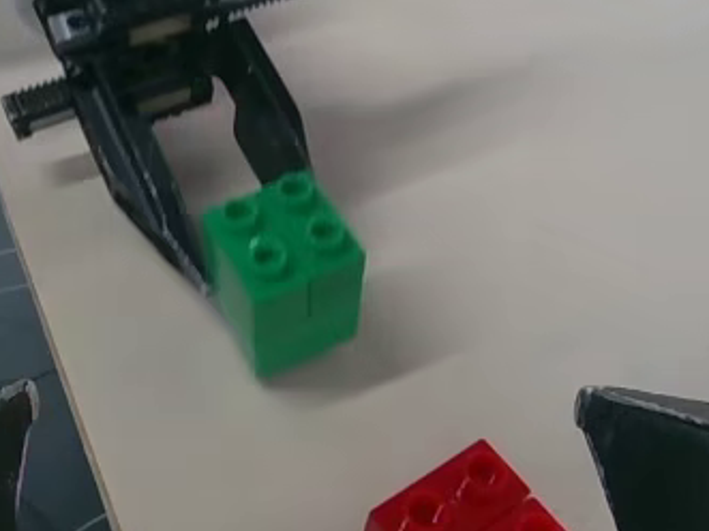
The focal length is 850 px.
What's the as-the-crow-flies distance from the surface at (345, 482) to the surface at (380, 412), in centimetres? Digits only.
2.1
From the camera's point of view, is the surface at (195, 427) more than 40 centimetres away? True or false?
false
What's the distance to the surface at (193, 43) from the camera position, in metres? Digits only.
0.244
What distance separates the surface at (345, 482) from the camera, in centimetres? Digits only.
20.0
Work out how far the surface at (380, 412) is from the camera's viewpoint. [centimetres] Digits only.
21.3
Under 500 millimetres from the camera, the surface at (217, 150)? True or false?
true
